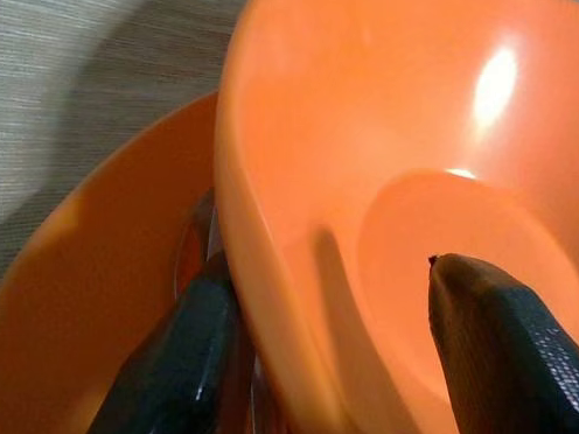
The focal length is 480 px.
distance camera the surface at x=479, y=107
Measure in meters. 0.165
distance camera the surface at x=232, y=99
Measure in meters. 0.083
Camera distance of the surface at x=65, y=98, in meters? 0.146
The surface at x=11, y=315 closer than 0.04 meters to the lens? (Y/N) N
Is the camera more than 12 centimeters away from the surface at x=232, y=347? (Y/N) N
